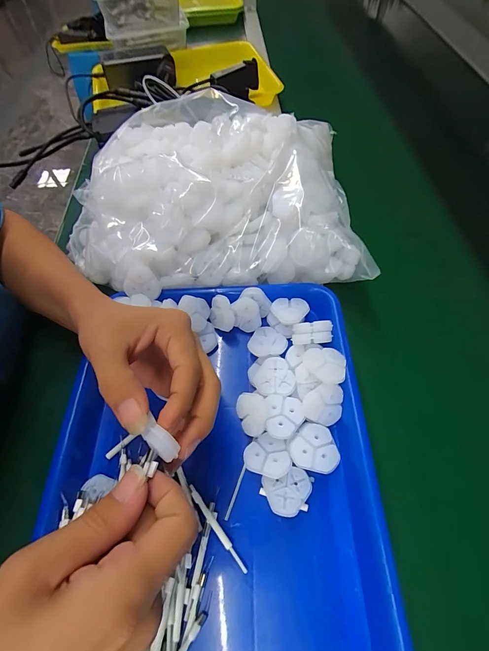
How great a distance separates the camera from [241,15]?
804mm

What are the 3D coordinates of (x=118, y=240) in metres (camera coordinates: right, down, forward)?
(-0.135, -0.092, 0.336)

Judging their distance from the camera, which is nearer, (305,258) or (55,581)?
(55,581)

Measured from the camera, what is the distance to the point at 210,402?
0.21 meters

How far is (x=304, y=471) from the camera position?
0.25 meters

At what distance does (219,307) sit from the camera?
1.035 feet

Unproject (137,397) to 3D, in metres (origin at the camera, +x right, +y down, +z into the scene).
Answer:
(-0.062, 0.042, 0.183)

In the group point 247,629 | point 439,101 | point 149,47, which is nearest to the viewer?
point 247,629

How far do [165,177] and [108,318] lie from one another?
0.550 ft

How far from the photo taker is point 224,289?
1.080 feet

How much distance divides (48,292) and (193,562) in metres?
0.25

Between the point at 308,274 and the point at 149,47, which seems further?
the point at 149,47

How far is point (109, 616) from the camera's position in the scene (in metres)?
0.12

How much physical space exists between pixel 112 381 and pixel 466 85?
1055 millimetres

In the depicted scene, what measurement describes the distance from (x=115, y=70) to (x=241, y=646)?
0.84m

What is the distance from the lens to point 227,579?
0.740 ft

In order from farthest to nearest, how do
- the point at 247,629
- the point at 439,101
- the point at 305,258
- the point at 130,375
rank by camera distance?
the point at 439,101 > the point at 305,258 > the point at 247,629 > the point at 130,375

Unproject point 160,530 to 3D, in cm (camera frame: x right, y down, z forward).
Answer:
(-4.0, 9.9, 15.1)

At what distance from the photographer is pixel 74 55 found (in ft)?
4.53

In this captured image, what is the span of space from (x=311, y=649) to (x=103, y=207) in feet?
1.36

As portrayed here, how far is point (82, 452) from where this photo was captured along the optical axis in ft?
0.93

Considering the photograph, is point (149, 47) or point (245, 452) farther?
point (149, 47)

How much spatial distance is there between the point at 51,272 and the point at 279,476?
0.27 meters
